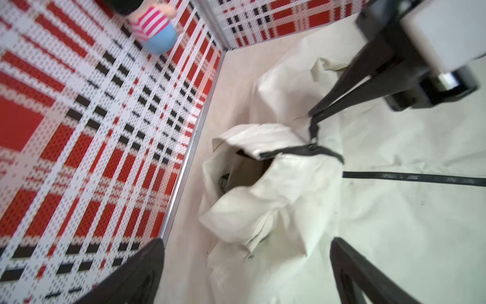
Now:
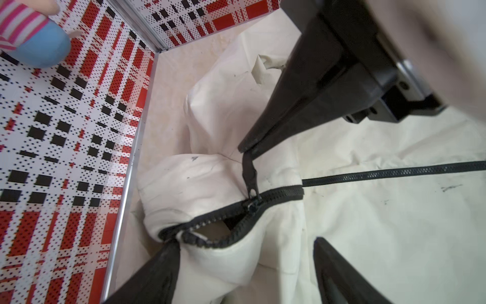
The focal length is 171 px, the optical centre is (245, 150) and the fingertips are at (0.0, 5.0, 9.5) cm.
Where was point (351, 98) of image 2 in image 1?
[396, 83]
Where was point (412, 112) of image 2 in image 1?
[444, 100]
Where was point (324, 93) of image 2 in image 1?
[378, 77]
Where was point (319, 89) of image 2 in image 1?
[375, 75]
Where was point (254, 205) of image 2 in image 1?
[312, 147]
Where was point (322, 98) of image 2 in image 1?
[376, 80]
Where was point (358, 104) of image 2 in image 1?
[401, 87]
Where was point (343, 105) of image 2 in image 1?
[390, 87]
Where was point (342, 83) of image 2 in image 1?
[390, 72]
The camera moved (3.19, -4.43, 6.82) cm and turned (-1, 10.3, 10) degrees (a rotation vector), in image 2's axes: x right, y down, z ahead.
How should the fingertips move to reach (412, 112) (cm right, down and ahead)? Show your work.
Match in image 1: (444, 100)
Lens distortion: small
Corrected for the turn = (444, 100) rotated by (1, -10.3, -10) degrees = (375, 79)
Shift in x = 375 - 412 = -37 px
Pixels from centre = 375 - 245 = 130 px
Depth = (focal length * move right - pixels from centre * move ahead) / shift = (171 * 3.19 - 130 * 6.82) / (-37) = (545.49 - 886.6) / (-37) = -341.11 / (-37) = 9.2 cm
Right of the camera: about 9.1 cm
Down from the camera: about -1.9 cm
From the fingertips = (right, down, depth) - fingertips = (9.1, -1.9, 9.2) - (0.0, 5.0, 9.5) = (9.1, -6.9, -0.3) cm
Between the fingers? no
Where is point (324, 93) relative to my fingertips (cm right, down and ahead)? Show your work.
Match in image 1: (378, 77)
Lens distortion: small, but non-square pixels can throw off triangulation
Depth: about 8.5 cm
Right of the camera: about 3.9 cm
Down from the camera: about -2.6 cm
From the fingertips = (right, down, depth) - fingertips = (3.9, -2.6, 8.5) - (0.0, 5.0, 9.5) = (3.9, -7.6, -1.0) cm
Between the fingers? no
